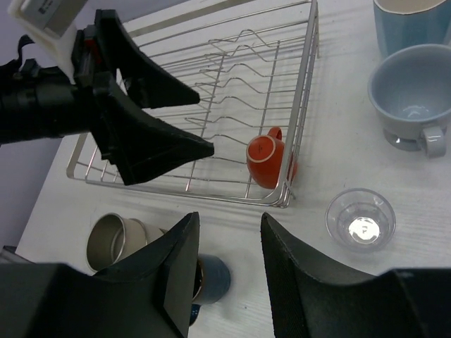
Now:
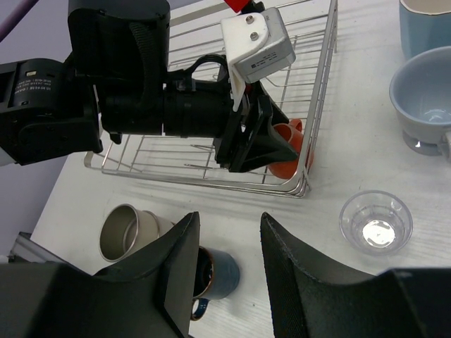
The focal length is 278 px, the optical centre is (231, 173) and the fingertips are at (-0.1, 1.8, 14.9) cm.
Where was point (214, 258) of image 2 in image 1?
[204, 262]
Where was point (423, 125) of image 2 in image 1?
[401, 122]
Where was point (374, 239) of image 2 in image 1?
[360, 236]
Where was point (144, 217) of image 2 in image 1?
[131, 226]
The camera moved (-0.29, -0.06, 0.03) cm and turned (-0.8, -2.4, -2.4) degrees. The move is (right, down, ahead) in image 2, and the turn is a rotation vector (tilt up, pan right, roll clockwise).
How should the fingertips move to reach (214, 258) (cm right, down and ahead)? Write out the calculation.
In image 1: (204, 262)
Lens distortion: small
Corrected for the turn = (204, 262) rotated by (0.8, 2.4, 2.4) degrees = (212, 256)
Shift in x = 212 - 214 = -2 px, too small to triangulate
Estimated depth ~ 32.6 cm
Right of the camera = (x - centre x) * depth / focal length = (214 - 231) * 32.6 / 278 = -2.0 cm
Down from the camera = (y - centre y) * depth / focal length = (258 - 173) * 32.6 / 278 = 10.0 cm
Offset = (right, down, depth) - fingertips = (-2.0, 10.0, 32.6) - (-0.1, 1.8, 14.9) = (-1.9, 8.2, 17.7) cm
Between the fingers? no
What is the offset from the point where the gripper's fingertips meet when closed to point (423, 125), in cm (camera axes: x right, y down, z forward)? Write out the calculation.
In image 1: (401, 122)
Lens distortion: small
Corrected for the turn = (401, 122) rotated by (0.8, 2.4, 2.4) degrees = (420, 124)
Shift in x = 420 - 423 = -3 px, too small to triangulate
Estimated depth ~ 25.7 cm
Right of the camera ~ 18.0 cm
Down from the camera ~ -4.5 cm
Offset = (right, down, depth) - fingertips = (18.0, -4.5, 25.7) - (-0.1, 1.8, 14.9) = (18.1, -6.3, 10.8) cm
Between the fingers? no
